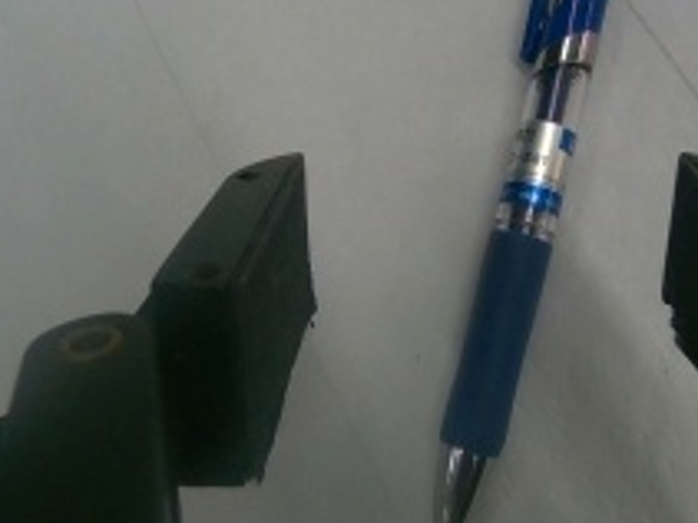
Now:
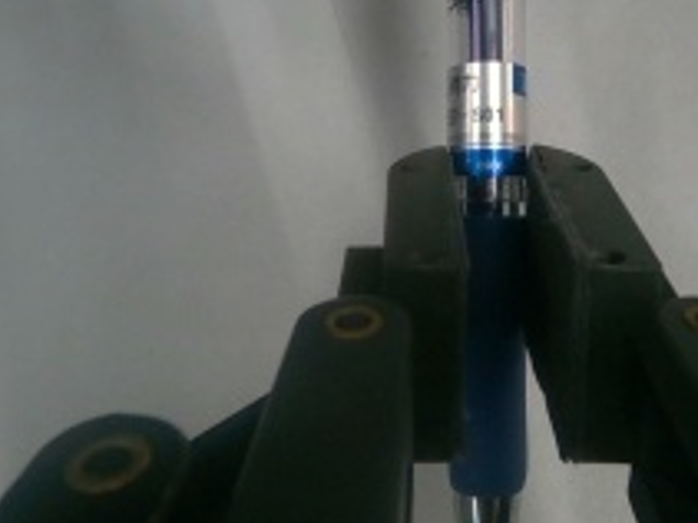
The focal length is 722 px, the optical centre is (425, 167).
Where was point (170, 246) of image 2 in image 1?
out of view
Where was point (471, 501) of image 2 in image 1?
on the gripper
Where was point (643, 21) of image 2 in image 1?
out of view
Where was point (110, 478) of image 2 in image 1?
on the gripper
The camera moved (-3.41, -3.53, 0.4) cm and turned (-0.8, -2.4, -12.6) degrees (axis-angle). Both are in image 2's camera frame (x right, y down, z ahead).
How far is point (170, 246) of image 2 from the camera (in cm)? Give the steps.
Match in image 1: out of view, so can't triangulate
Depth by eye ≈ 15.1 cm
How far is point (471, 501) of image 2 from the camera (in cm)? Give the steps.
Match in image 1: it moves with the camera, so can't triangulate
Depth by eye ≈ 9.0 cm
